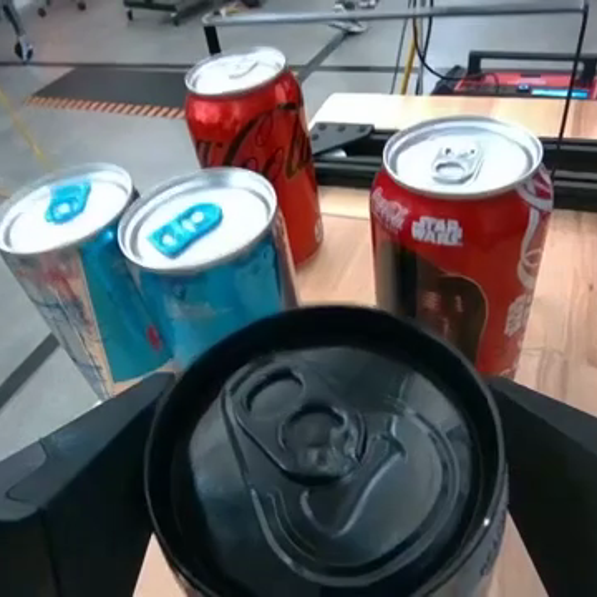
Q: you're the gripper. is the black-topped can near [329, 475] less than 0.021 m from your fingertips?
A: no
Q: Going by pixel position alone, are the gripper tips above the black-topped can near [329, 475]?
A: yes
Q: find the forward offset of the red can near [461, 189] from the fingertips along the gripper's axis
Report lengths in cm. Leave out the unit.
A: 8.1
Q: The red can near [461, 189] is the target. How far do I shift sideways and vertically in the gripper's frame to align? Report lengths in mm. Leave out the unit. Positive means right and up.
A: [+49, +30]
